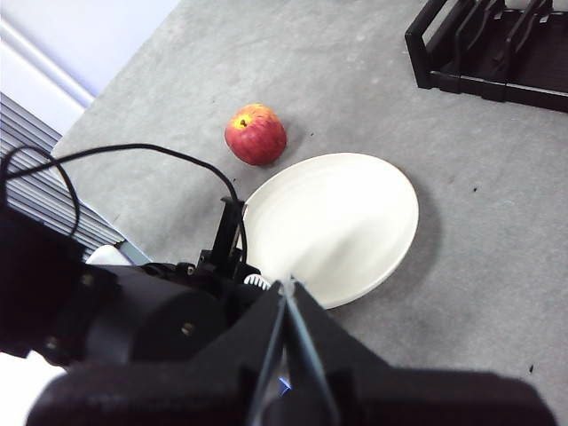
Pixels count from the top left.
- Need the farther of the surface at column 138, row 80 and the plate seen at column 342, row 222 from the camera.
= surface at column 138, row 80
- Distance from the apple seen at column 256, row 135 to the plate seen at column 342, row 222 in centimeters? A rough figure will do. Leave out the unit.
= 15
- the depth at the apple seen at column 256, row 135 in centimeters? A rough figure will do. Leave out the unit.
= 48
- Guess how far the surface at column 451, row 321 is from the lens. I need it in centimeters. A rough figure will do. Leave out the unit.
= 35
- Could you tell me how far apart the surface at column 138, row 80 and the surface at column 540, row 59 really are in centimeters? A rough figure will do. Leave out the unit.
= 69
